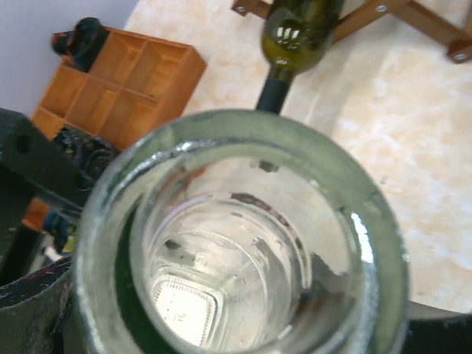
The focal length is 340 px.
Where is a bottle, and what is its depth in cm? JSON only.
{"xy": [300, 25], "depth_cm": 33.5}
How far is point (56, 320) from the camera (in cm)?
7.7
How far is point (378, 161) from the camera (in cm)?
36.2
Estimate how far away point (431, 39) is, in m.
0.370
